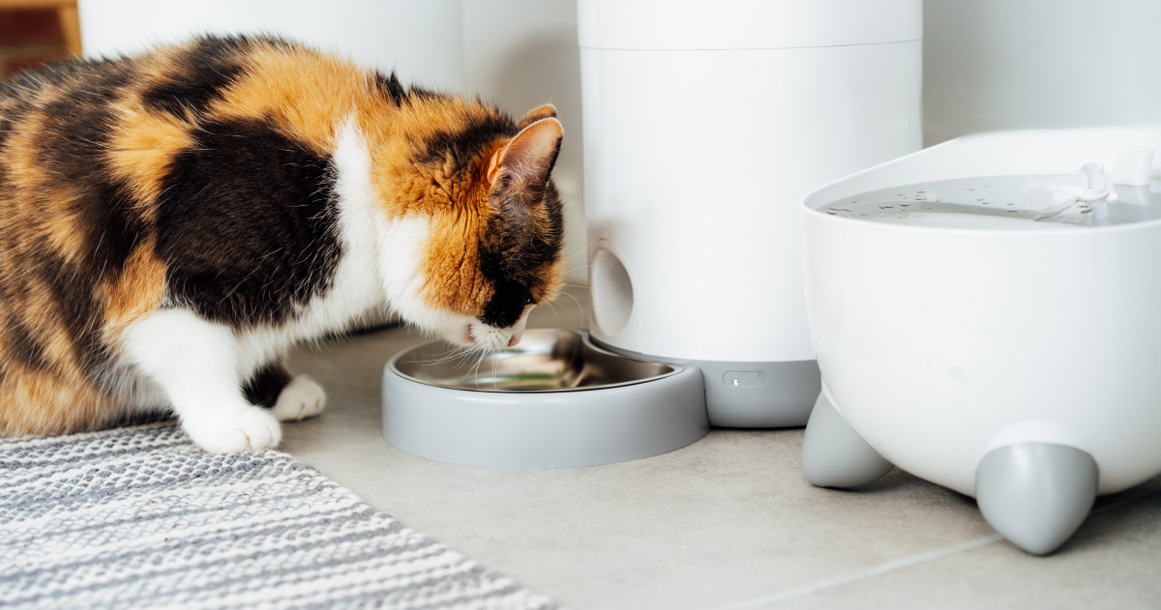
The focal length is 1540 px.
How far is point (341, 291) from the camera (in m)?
0.728
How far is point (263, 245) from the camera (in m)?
0.694
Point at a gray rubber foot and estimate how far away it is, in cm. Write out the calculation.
Position in the image: (1035, 493)
Edges: (975, 494), (1095, 492)
Size in pixels = sqrt((1095 - 975)^2 + (494 - 492)^2) = 120 px
Physical size ≈ 4.5 cm
Depth = focal length * physical size / size in pixels = 1540 * 4.5 / 120 = 57.8 cm
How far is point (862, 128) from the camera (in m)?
0.726
